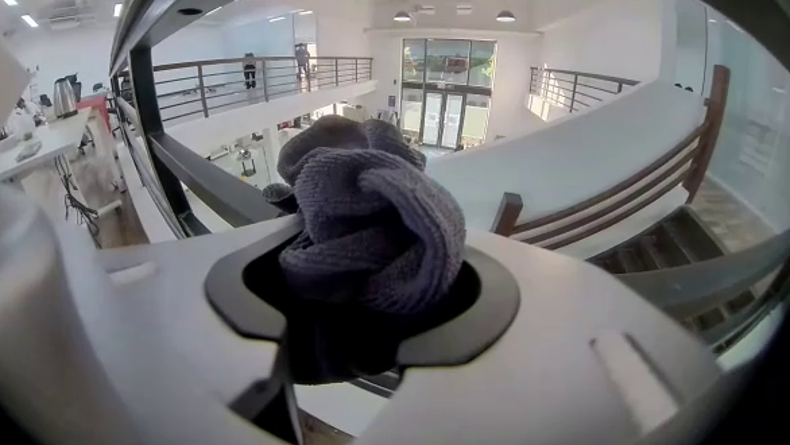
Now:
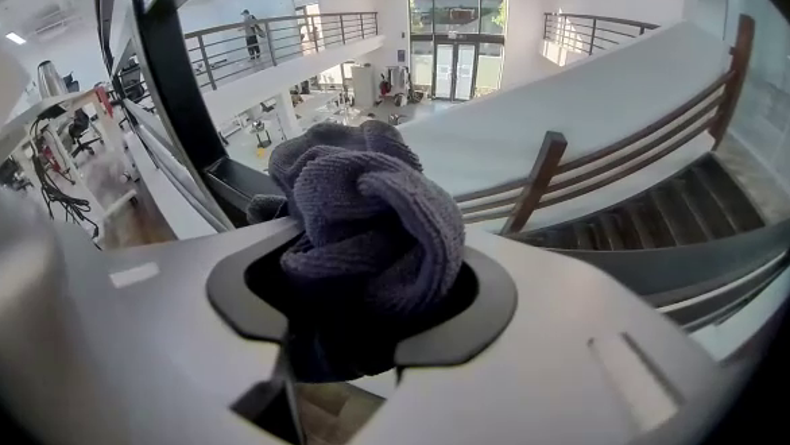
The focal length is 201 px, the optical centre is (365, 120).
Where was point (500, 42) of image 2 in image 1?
[487, 94]
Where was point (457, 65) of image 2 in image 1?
[445, 113]
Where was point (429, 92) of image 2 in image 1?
[416, 137]
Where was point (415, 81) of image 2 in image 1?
[404, 126]
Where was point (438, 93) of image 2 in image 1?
[425, 139]
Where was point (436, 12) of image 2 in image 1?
[430, 60]
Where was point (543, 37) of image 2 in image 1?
[529, 90]
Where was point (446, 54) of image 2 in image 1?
[435, 103]
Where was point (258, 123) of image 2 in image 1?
[245, 151]
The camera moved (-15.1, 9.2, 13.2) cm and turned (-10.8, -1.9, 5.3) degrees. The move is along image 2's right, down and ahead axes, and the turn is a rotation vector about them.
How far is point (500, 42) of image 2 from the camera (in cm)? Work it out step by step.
Match in image 1: (487, 94)
Lens distortion: too large to triangulate
Estimated depth ≈ 443.6 cm
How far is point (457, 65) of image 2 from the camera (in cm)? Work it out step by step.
Match in image 1: (445, 113)
Lens distortion: small
With the camera's turn undone = (445, 113) rotated by (10.8, 1.9, -5.3) degrees = (452, 66)
Parallax in x = 452 − 457 = -5 px, too small to triangulate
Estimated depth ≈ 522.6 cm
